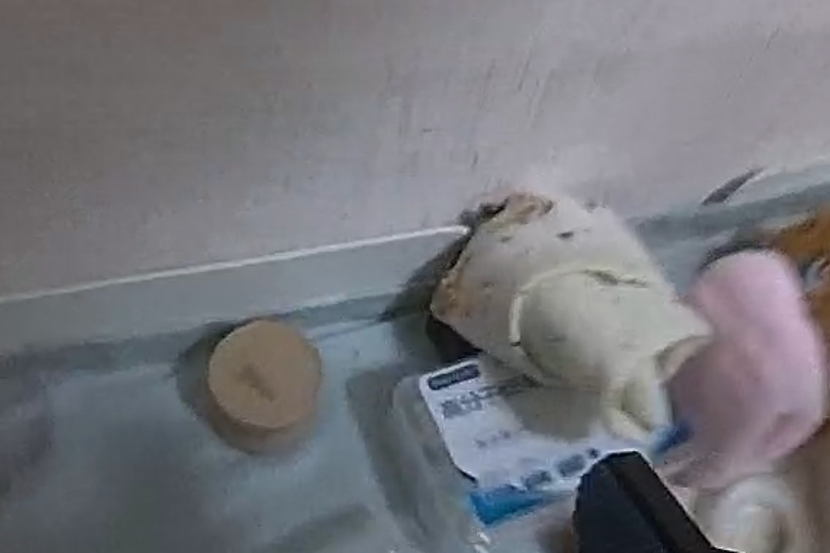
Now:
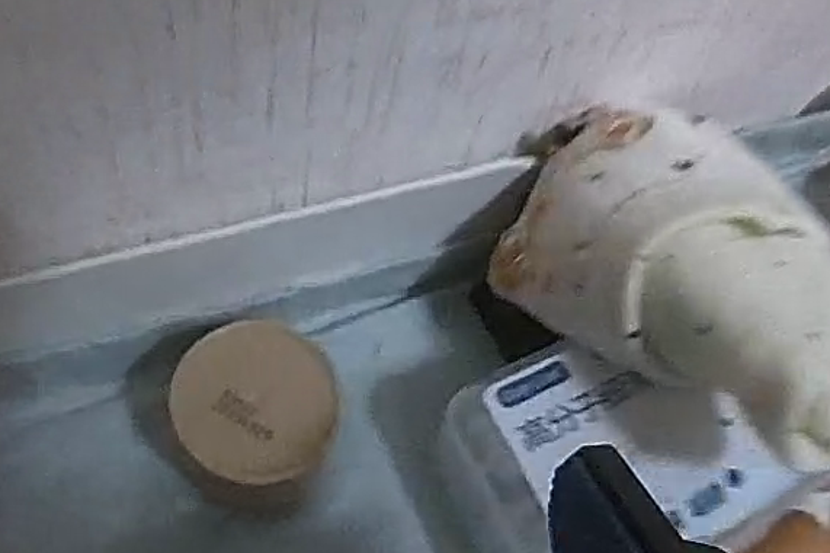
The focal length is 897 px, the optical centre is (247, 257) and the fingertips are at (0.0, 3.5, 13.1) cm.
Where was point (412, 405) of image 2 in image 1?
[374, 389]
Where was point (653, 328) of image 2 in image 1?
[529, 341]
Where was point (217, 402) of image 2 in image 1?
[239, 373]
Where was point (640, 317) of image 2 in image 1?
[520, 332]
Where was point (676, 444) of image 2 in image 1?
[552, 427]
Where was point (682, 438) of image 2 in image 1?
[557, 424]
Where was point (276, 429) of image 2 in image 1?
[278, 394]
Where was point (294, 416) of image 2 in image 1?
[291, 388]
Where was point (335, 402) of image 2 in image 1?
[319, 381]
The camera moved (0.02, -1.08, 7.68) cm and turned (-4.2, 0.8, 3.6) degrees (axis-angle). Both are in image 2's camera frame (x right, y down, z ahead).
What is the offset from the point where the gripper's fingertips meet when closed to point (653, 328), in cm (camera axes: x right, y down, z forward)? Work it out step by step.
Same point in image 1: (529, 341)
Lens distortion: too large to triangulate
Depth by eye ~ 14.0 cm
Right of the camera ~ 6.8 cm
Down from the camera ~ 1.2 cm
Offset = (right, down, depth) - fingertips = (6.8, 1.2, 14.0) - (0.0, 3.5, 13.1) = (6.8, -2.3, 0.9) cm
Is that point where the fingertips would close? no
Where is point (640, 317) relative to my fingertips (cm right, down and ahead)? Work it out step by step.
Same point in image 1: (520, 332)
Lens distortion: too large to triangulate
Depth by eye ~ 14.1 cm
Right of the camera ~ 6.6 cm
Down from the camera ~ 1.0 cm
Offset = (right, down, depth) - fingertips = (6.6, 1.0, 14.1) - (0.0, 3.5, 13.1) = (6.6, -2.5, 1.0) cm
Is that point where the fingertips would close? no
